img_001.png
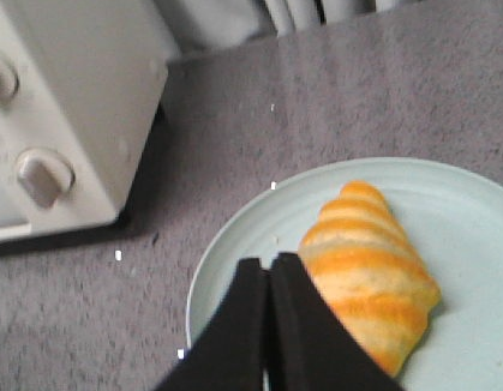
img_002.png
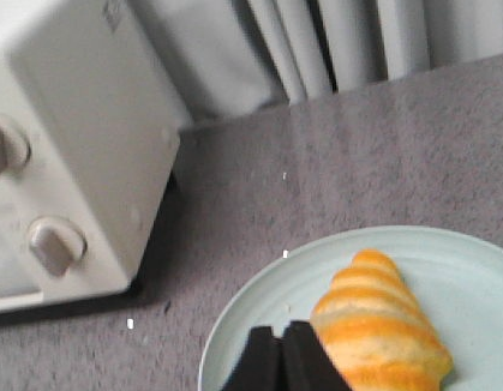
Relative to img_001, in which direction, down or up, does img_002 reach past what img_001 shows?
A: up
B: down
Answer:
A: up
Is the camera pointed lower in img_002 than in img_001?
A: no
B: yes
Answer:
A: no
